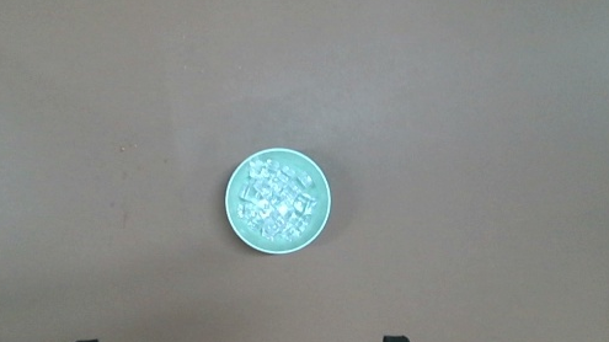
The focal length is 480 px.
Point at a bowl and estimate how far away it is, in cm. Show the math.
Position in the image: (278, 198)
Opposite edges: (278, 148), (278, 254)
Span in the image = 254 - 148 = 106 px
Real span ≈ 13.7 cm
Distance from the camera = focal length * real span / span in the image = 480 * 13.7 / 106 = 62.0 cm
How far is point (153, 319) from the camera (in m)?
0.647
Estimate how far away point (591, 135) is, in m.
0.682
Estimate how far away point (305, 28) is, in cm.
66.0
